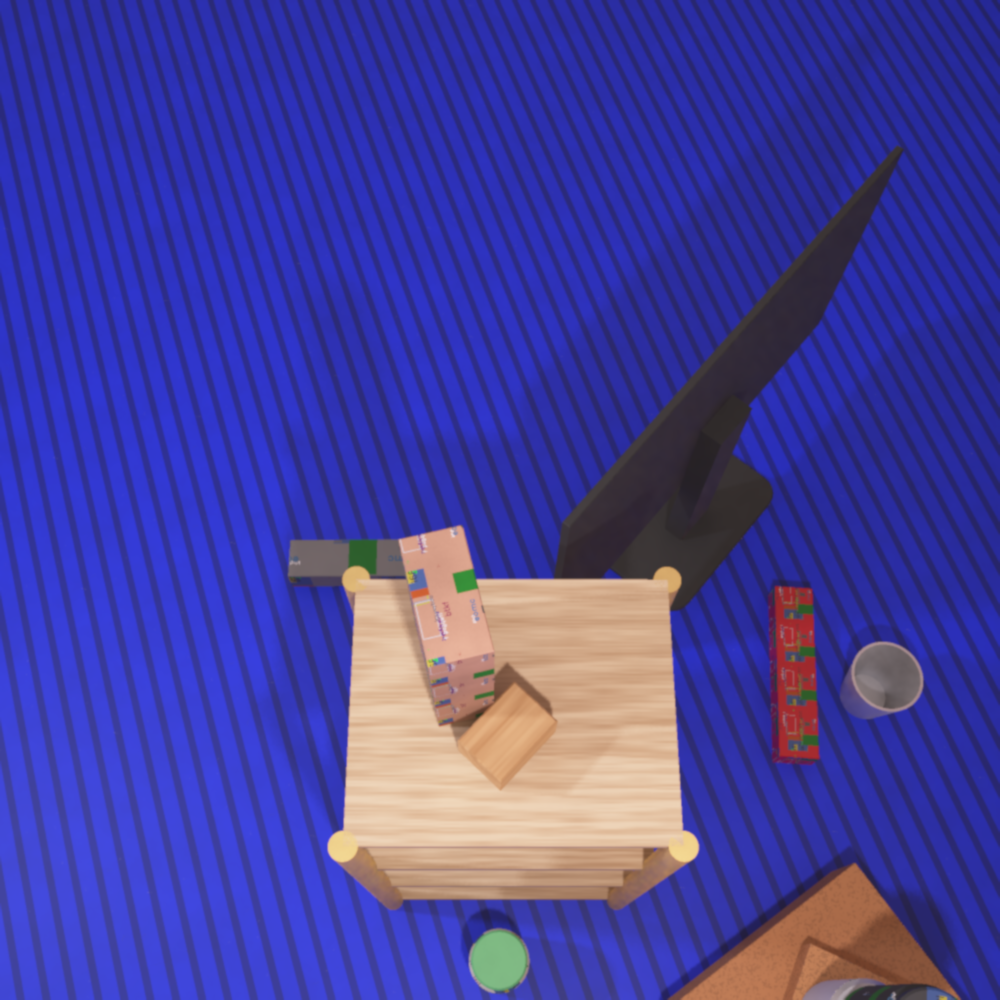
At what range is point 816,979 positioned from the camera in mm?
1133

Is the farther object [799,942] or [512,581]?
[799,942]

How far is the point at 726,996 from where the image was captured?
1.163 metres

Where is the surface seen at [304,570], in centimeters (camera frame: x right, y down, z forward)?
(-23.2, 8.3, 139.3)

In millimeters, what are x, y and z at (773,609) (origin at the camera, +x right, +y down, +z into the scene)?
(323, 129, 1390)

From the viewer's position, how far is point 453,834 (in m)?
0.844

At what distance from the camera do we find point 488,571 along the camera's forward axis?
1434 millimetres

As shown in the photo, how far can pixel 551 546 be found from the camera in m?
1.448

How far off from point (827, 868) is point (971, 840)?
0.167 metres

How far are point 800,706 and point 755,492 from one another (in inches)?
10.97

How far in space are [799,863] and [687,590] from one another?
0.332 metres

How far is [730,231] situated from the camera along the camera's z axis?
163.3cm

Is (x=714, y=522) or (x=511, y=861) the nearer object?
(x=511, y=861)

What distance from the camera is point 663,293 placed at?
62.70 inches

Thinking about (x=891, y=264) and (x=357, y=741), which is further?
(x=891, y=264)

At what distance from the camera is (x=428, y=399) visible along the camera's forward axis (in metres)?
1.526
